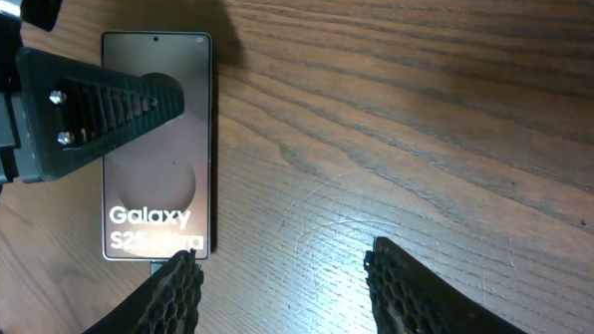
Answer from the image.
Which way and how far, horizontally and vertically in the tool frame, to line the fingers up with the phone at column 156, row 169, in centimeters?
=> 8 cm left, then 4 cm down
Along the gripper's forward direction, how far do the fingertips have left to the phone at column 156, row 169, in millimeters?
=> 136 mm
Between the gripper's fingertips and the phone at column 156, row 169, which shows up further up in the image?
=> the phone at column 156, row 169
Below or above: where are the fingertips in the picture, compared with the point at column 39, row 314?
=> above
